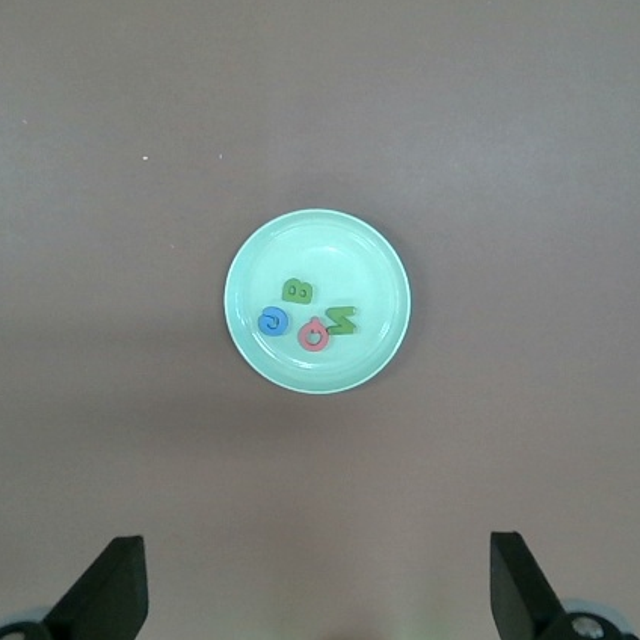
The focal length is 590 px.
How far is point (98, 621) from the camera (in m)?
0.12
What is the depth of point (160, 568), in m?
0.71
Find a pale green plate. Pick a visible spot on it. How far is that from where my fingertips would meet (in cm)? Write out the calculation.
Where the fingertips would meet: at (318, 544), depth ≈ 16.4 cm
Pale green plate: at (317, 290), depth ≈ 64.2 cm
Ahead = object depth − fingertip depth = 64.2 − 16.4 = 47.8 cm
Right of the fingertips ≈ -3.2 cm
Down from the fingertips ≈ -10.5 cm
Distance = √(ahead² + right² + down²) = √(47.8² + (-3.2)² + (-10.5)²) = 49.0 cm
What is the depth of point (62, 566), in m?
0.71
